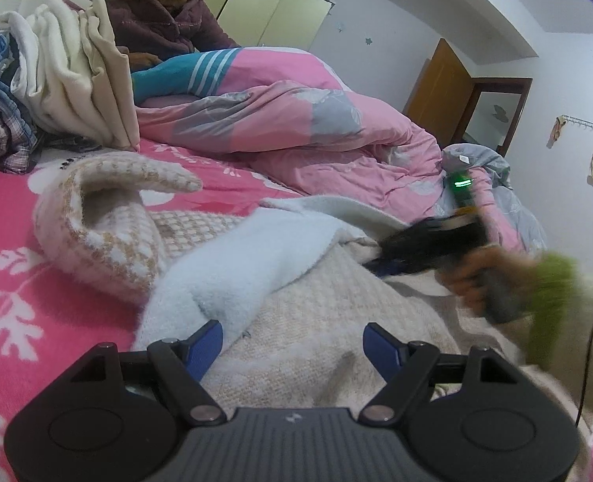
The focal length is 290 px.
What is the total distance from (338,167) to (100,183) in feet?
1.941

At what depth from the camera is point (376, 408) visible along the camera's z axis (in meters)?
0.059

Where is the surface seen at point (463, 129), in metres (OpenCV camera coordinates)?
(1.728, -1.174, 2.506)

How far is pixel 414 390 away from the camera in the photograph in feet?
0.215

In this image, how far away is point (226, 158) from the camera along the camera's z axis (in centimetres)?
62.7

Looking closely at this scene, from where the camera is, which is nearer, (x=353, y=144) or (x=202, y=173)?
(x=202, y=173)

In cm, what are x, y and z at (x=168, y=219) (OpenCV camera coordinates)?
(-12.1, -2.1, 25.6)

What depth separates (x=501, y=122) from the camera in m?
2.161

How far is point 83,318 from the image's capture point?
122 mm

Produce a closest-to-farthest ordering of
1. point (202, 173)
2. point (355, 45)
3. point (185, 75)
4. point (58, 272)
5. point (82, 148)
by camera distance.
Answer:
point (58, 272), point (82, 148), point (202, 173), point (185, 75), point (355, 45)

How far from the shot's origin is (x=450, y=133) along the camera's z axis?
2.521 m

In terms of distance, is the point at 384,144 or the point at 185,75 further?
the point at 384,144

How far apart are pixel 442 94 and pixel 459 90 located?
25.2 centimetres

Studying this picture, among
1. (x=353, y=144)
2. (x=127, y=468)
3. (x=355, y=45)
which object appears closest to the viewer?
(x=127, y=468)

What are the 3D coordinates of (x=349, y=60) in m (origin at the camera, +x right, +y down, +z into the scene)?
(0.463, -1.572, 2.145)

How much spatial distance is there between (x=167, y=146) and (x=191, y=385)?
22.56 inches

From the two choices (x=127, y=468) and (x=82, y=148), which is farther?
(x=82, y=148)

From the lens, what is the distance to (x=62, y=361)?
9.3 centimetres

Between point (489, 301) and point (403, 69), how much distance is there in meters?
2.715

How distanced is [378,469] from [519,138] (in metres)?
2.600

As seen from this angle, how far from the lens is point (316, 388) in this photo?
14.1 cm

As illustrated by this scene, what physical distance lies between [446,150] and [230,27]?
171.9cm

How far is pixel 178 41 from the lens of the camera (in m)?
0.705
